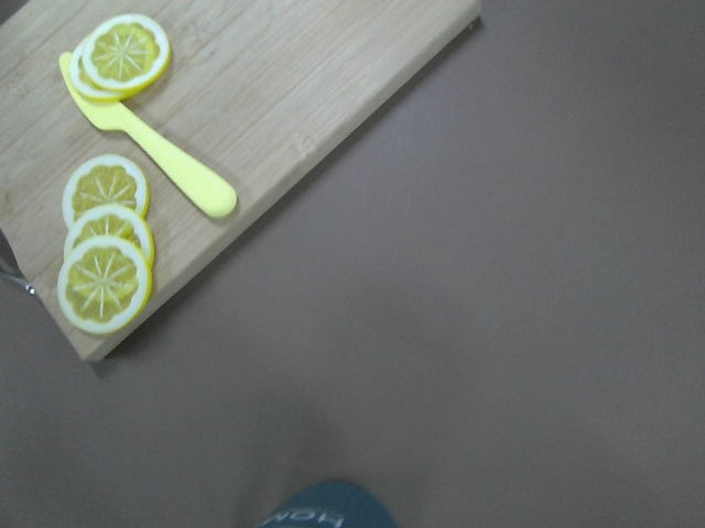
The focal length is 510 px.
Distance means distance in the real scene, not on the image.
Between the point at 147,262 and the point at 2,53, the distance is 8 inches.
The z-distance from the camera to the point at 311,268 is 12 inches.
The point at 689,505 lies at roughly 10 inches from the camera.
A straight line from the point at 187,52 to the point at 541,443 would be 13 inches long.
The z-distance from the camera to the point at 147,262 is 12 inches.
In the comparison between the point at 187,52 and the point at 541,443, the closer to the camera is the point at 541,443.
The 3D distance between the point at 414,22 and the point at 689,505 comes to 12 inches.
